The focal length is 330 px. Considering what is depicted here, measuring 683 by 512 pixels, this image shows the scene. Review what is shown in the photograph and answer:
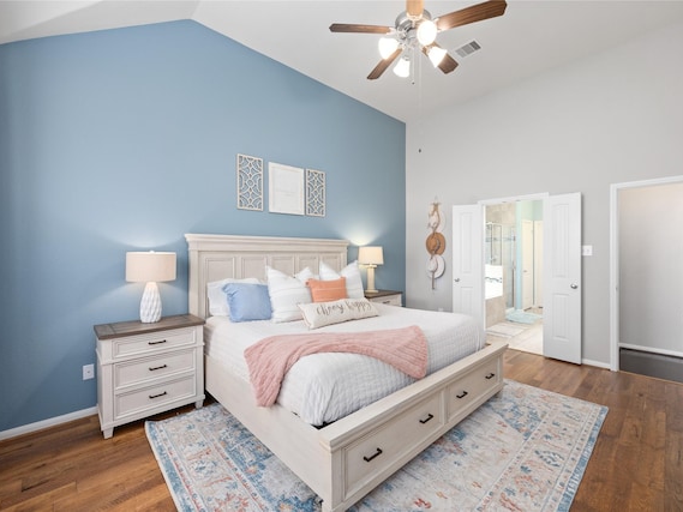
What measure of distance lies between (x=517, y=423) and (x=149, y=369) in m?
2.74

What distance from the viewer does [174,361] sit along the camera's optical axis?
2571 mm

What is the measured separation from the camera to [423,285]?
5.25 meters

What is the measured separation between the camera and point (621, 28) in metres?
3.06

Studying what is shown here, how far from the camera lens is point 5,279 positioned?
2.37 m

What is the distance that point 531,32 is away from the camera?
10.3ft

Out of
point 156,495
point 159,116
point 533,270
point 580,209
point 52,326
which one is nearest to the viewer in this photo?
point 156,495

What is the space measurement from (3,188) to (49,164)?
1.03 feet

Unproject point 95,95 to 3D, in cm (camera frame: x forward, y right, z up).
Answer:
(267, -193, 127)

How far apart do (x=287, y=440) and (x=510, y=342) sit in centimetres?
384

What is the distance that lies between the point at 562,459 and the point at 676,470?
0.60 m

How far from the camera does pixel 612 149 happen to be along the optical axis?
339cm

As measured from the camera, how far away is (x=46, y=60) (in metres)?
2.49

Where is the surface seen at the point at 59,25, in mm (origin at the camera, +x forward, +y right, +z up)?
(2429, -2003, 1645)

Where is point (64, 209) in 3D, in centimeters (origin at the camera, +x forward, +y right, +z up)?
(256, -208, 35)

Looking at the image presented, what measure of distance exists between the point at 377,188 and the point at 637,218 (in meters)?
3.48

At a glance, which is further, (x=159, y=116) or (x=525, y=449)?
(x=159, y=116)

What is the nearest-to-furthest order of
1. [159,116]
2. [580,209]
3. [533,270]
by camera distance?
[159,116]
[580,209]
[533,270]

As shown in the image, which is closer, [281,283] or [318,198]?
[281,283]

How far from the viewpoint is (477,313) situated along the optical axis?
4464mm

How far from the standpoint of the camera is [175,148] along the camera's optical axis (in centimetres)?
308

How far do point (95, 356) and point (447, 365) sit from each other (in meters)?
2.73

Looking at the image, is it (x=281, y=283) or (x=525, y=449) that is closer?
(x=525, y=449)
